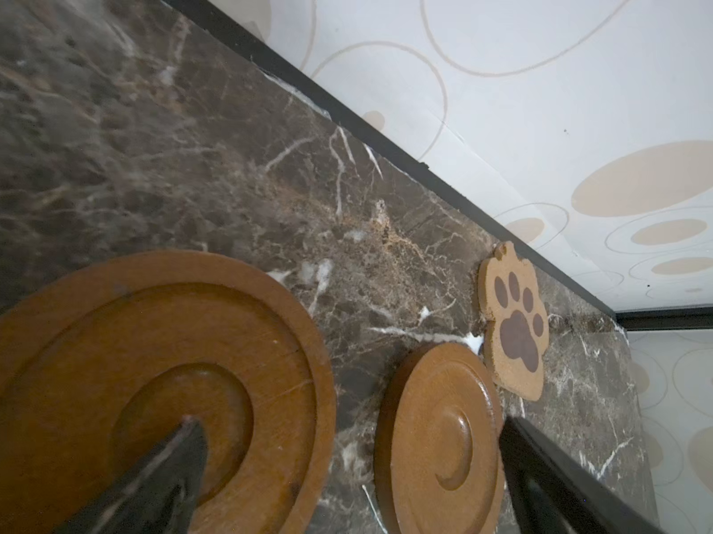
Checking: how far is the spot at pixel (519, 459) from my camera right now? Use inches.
3.4 inches
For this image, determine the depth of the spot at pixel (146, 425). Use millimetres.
91 millimetres
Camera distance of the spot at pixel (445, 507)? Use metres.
0.162 metres
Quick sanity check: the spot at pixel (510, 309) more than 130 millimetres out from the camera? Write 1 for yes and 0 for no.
1
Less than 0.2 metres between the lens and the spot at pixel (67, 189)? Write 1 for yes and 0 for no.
1
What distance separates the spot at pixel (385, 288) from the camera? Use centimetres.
17.2 centimetres
